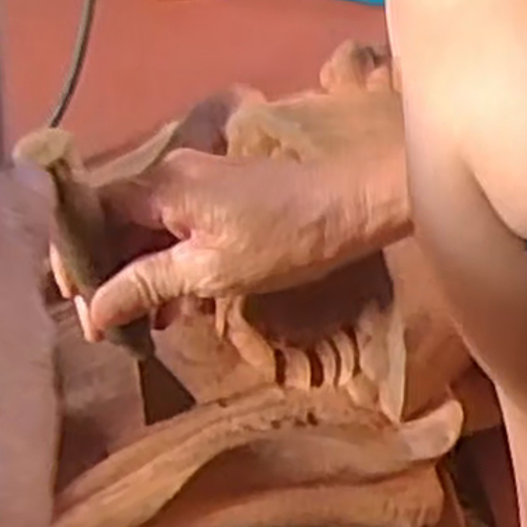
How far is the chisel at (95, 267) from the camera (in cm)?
46.6
